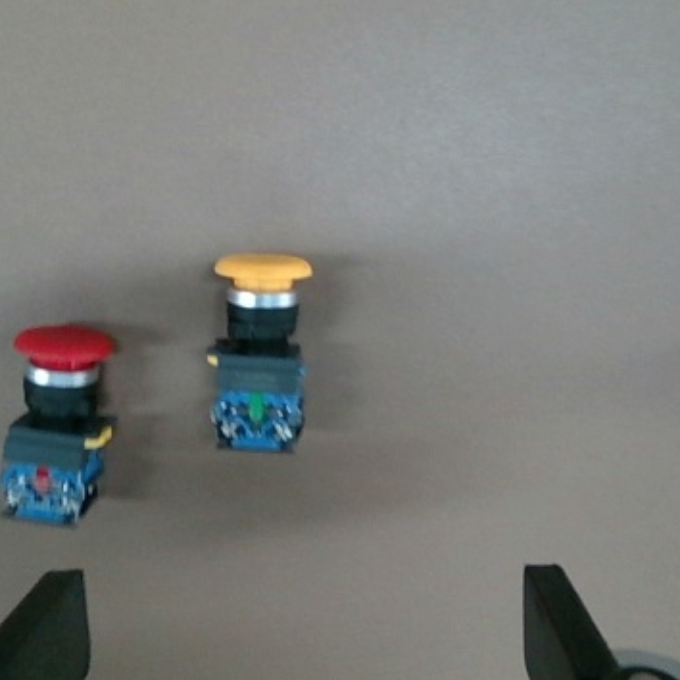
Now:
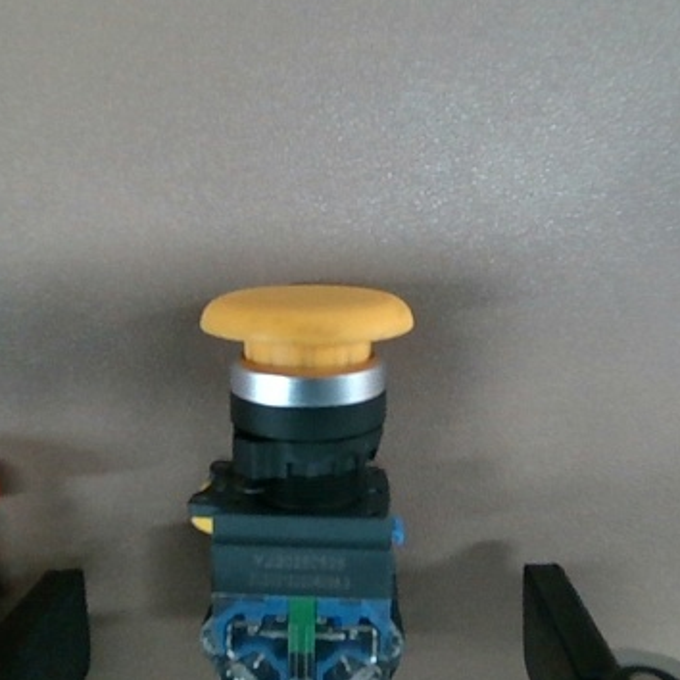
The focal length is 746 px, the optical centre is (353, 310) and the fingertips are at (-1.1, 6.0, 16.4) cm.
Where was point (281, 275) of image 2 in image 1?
[252, 247]
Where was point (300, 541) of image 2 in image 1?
[257, 368]
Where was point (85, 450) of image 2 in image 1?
[154, 333]
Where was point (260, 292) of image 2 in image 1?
[241, 255]
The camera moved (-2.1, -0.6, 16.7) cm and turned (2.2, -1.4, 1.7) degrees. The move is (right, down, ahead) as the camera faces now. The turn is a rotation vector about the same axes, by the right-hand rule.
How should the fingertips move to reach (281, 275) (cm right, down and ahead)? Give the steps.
Match in image 1: (252, 247)
Lens distortion: small, but there's too little parallax to triangulate reliably
Depth by eye ≈ 15.7 cm
Right of the camera = (x - centre x) × depth / focal length = (281 - 353) × 15.7 / 746 = -1.5 cm
Down from the camera = (y - centre y) × depth / focal length = (275 - 310) × 15.7 / 746 = -0.7 cm
From the fingertips = (right, down, depth) - fingertips = (-1.5, -0.7, 15.7) - (-1.1, 6.0, 16.4) = (-0.4, -6.7, -0.7) cm
Would the fingertips close on that exact spot? no
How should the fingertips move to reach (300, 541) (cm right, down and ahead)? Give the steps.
Match in image 1: (257, 368)
Lens distortion: small
Corrected for the turn = (257, 368) rotated by (-2.2, 1.4, -1.7) degrees = (277, 399)
Shift in y = 399 - 541 = -142 px
Pixels from centre = 399 - 310 = 89 px
Depth = (focal length × move down - pixels from centre × move ahead) / shift = (746 × (-0.6) - 89 × 16.7) / (-142) = (-447.6 - 1486.3) / (-142) = -1933.9 / (-142) = 13.6 cm
Right of the camera = (x - centre x) × depth / focal length = (300 - 353) × 13.6 / 746 = -1.0 cm
Down from the camera = (y - centre y) × depth / focal length = (541 - 310) × 13.6 / 746 = 4.2 cm
From the fingertips = (right, down, depth) - fingertips = (-1.0, 4.2, 13.6) - (-1.1, 6.0, 16.4) = (0.1, -1.8, -2.8) cm
Would the fingertips close on that exact spot? no
